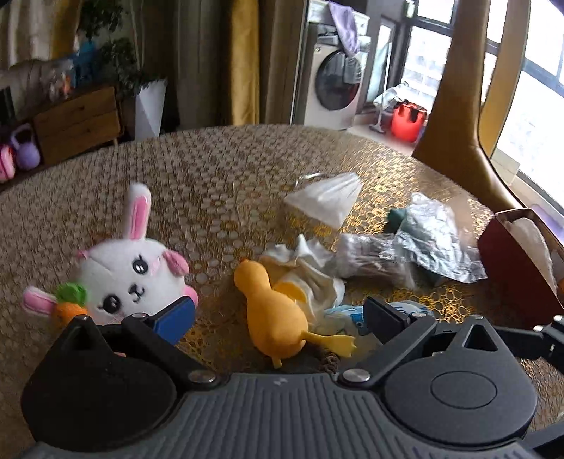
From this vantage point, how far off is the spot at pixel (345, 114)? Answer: Approximately 73.8 inches.
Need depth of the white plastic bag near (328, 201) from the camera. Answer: It's about 12.0 inches away.
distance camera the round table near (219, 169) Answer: I'd say 15.4 inches.
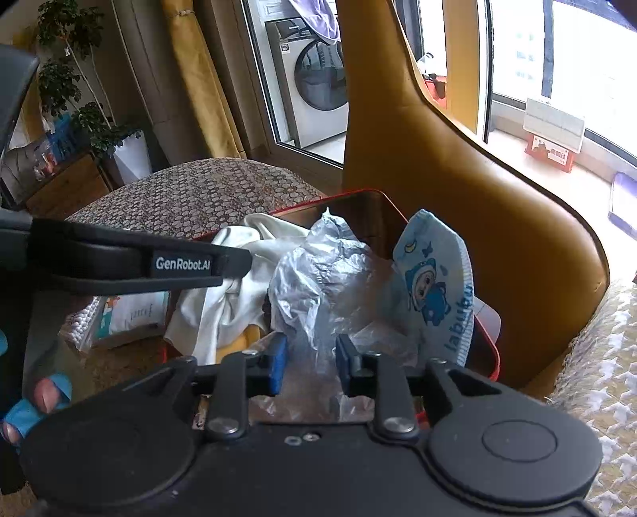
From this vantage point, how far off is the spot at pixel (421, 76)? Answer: Approximately 18.7 inches.
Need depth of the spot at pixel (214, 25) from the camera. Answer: It's about 39.2 inches away.
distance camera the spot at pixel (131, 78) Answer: I'd say 47.2 inches.
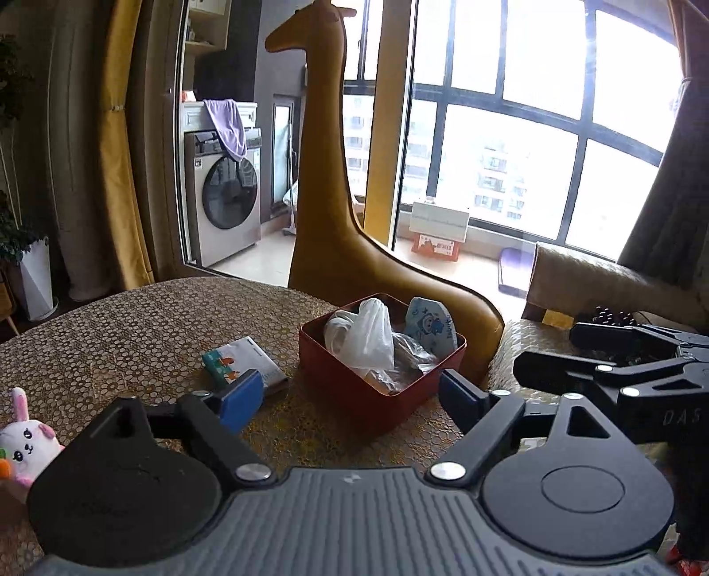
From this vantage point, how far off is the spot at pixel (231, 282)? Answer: Approximately 27.5 inches.
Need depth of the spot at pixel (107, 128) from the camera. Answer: It's about 41.9 inches away.
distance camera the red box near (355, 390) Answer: I'd say 15.7 inches.
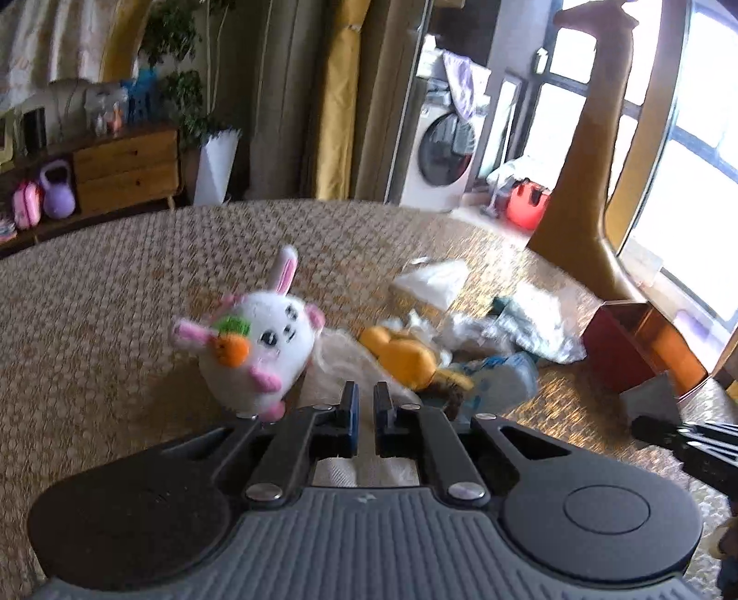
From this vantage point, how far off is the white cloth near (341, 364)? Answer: Approximately 10.8 inches.
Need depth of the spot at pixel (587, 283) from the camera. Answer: It's about 29.6 inches away.
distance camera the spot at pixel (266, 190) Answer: I'd say 66.3 inches.
